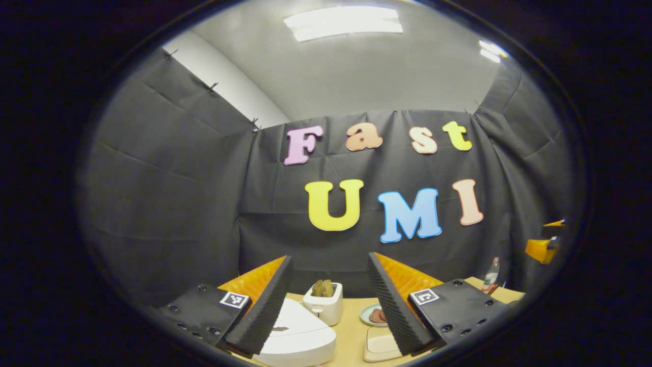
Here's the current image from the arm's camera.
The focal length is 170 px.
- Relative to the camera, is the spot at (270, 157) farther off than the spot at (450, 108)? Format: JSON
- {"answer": false}
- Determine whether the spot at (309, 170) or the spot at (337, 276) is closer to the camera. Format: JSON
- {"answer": "spot at (337, 276)"}
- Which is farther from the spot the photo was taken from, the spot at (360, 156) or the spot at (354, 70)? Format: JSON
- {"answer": "spot at (354, 70)"}
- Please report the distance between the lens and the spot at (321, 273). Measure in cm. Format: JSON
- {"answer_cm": 78.9}
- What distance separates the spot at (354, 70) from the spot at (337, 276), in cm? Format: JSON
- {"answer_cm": 269.6}
